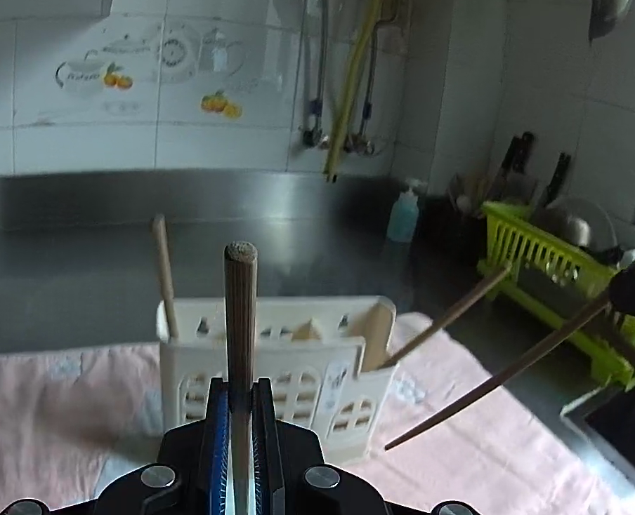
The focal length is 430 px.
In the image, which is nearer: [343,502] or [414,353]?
[343,502]

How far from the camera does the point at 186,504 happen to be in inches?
2.76

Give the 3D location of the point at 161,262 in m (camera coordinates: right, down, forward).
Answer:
(-0.085, 0.002, 0.227)

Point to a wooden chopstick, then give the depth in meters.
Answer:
(241, 320), 0.104 meters

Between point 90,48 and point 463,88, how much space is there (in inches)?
35.74

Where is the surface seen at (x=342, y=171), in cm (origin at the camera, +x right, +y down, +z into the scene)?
(7.0, -23.1, 115.4)

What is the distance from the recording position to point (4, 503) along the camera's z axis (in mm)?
235

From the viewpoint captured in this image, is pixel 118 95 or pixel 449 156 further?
pixel 449 156

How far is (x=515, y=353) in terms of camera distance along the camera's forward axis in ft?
2.111

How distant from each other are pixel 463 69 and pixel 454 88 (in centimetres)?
6.5

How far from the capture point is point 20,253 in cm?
67.6

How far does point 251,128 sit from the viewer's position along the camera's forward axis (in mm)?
1002

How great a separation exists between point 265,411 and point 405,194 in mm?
1011

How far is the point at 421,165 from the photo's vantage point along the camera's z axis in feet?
3.671

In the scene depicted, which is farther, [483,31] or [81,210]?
[483,31]

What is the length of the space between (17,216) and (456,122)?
110.4cm

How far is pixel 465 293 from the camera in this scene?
853mm

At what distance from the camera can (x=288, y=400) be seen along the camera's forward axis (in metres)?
0.313

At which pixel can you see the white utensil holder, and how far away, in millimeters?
(282, 376), 302 millimeters
